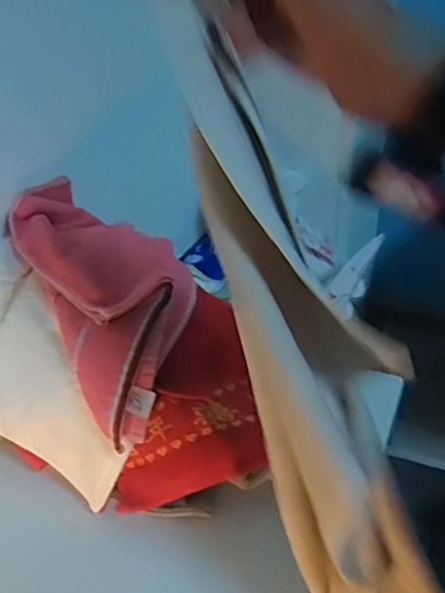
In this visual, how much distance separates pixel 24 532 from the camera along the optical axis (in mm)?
621

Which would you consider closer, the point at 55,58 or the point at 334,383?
the point at 334,383

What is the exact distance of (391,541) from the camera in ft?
1.492

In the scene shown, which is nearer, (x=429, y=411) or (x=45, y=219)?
(x=45, y=219)

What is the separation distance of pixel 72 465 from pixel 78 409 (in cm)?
7.8

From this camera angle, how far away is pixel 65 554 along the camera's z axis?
0.604m

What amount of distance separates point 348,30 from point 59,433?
1.707 ft

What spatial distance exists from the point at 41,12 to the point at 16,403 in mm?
705

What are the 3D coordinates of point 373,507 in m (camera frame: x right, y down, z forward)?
(0.126, 0.176, 0.437)

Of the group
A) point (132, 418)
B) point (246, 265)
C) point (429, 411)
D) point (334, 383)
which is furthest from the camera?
point (429, 411)

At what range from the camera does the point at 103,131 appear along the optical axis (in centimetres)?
105.6

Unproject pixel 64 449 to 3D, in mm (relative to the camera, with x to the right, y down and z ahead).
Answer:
(-186, 182, 649)

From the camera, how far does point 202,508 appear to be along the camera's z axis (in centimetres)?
63.3

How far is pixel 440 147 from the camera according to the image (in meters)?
0.333

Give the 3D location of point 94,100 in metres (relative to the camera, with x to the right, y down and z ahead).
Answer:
(-0.230, -0.354, 1.040)

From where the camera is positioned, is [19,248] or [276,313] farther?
[19,248]

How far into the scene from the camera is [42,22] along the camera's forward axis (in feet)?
3.321

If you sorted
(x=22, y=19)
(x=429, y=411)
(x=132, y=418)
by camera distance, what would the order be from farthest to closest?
(x=429, y=411) → (x=22, y=19) → (x=132, y=418)

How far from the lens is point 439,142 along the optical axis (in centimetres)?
33.1

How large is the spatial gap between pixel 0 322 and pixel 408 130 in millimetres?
535

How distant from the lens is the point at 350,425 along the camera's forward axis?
427 mm

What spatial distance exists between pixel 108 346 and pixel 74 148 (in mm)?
600

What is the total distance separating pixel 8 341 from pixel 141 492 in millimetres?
243
